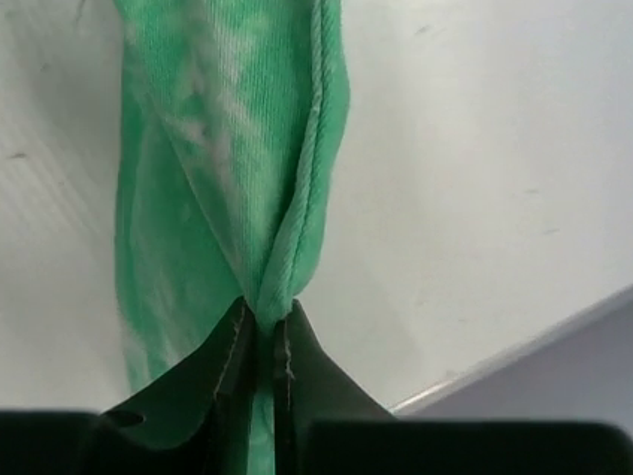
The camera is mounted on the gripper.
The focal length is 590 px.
> Find the distance between pixel column 262, row 357 and the camera. Give it in centimeters. Format: JSON
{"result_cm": 10.1}
> does the camera sit more than 10 centimeters from pixel column 532, row 350
Format: JSON
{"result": true}
> How far away does pixel column 450, row 81 sit from the point where this was shot? Give it in centimeters. Format: JSON
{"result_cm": 23.2}
> Is pixel column 347, row 247 nearer to the camera than pixel column 75, row 117, or the other way round? Format: JSON
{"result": "pixel column 75, row 117"}
> Say the depth of pixel column 482, row 154. Give it in centimeters. Format: JSON
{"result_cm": 24.9}
> What's the range from the camera to pixel column 460, row 224? Give it in centimeters. Format: JSON
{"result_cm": 26.0}
> How far does pixel column 347, row 247 sit from pixel column 482, row 154? Give it in centimeters. Format: JSON
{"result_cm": 6.9}
